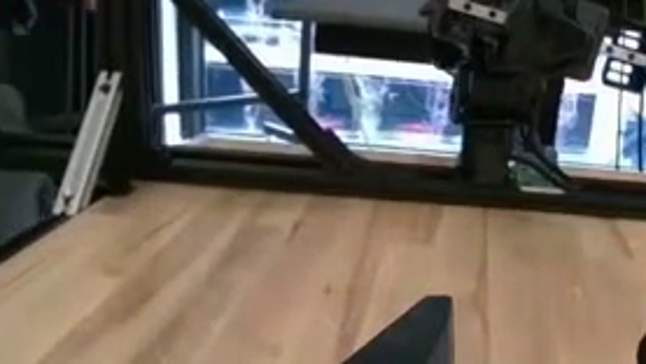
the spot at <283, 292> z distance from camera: 0.560 m.
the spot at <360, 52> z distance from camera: 1.152 m.
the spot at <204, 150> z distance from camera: 0.835 m.
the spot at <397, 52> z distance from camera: 1.130 m.
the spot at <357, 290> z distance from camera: 0.563 m.
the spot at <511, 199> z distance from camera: 0.740 m.
